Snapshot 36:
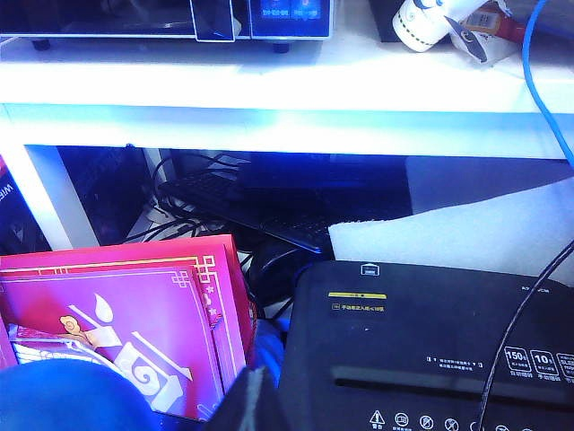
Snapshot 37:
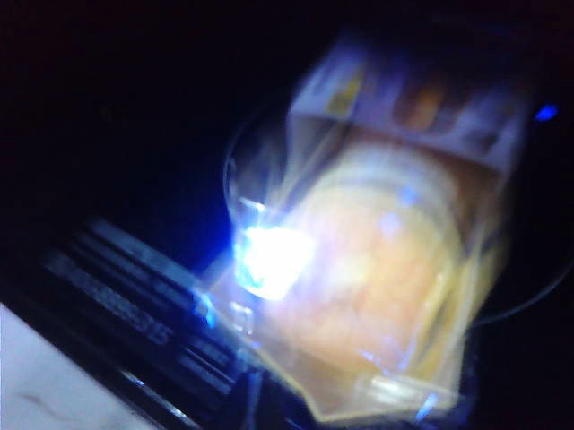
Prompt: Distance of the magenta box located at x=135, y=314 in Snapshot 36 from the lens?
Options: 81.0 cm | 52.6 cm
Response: 52.6 cm

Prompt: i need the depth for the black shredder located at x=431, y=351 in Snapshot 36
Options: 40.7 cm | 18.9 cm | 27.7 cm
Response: 40.7 cm

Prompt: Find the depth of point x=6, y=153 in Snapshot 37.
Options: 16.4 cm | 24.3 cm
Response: 16.4 cm

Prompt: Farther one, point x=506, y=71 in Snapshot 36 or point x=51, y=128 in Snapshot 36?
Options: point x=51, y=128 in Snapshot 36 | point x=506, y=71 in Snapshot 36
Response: point x=51, y=128 in Snapshot 36

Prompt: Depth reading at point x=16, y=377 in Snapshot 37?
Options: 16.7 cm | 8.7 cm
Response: 16.7 cm

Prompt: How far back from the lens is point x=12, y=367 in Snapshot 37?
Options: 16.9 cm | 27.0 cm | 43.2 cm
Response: 16.9 cm

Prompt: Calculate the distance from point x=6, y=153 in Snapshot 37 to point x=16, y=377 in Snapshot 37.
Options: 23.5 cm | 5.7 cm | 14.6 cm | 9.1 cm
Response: 9.1 cm

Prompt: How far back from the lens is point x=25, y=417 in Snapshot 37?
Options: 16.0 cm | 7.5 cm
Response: 16.0 cm

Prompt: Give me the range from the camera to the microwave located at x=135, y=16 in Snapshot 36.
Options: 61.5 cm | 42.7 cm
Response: 42.7 cm

